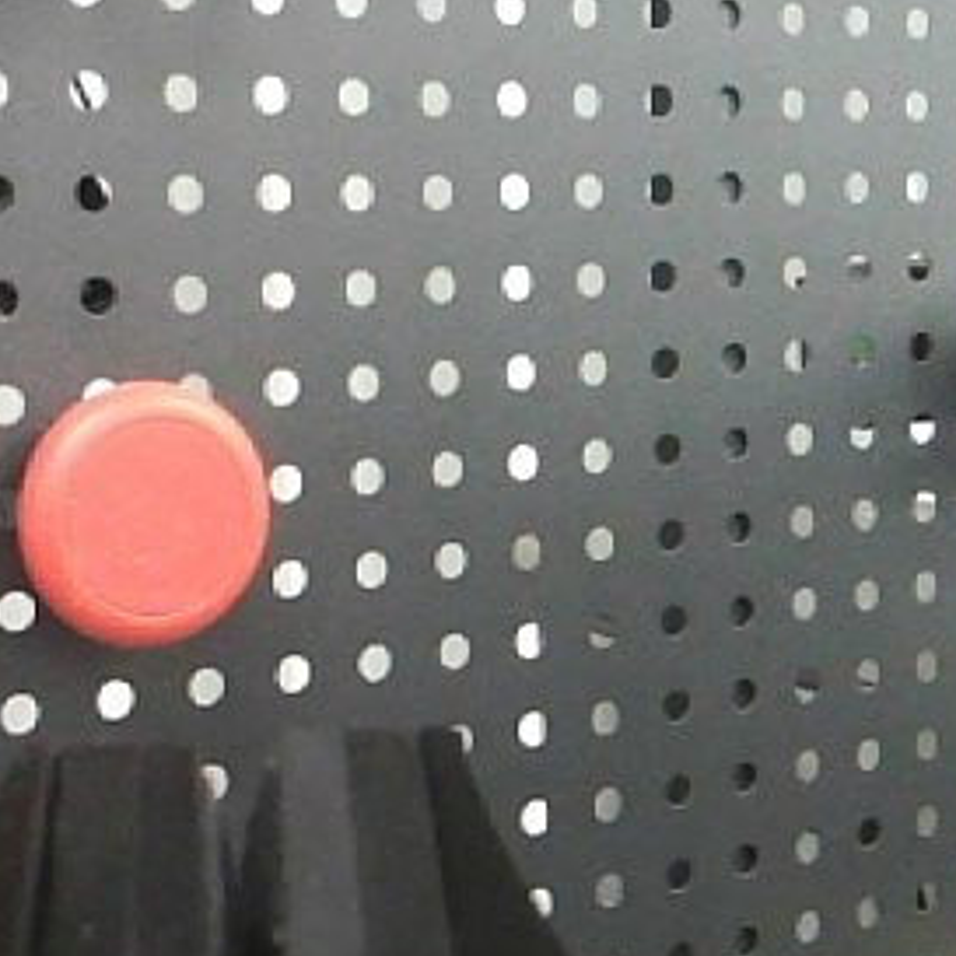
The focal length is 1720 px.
Operator: Grasp planning: width of the red button @ (145, 509)?
Robot: 3.8cm
Operator: The red button @ (145, 509) — depth?
Robot: 25.4cm
